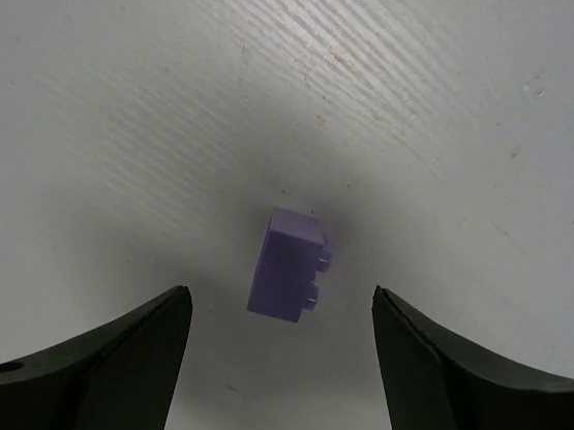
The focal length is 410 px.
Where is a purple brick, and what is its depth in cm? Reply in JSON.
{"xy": [294, 251], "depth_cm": 14.0}
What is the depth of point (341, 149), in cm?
15.8
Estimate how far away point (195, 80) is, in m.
0.149
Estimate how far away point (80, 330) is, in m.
0.183
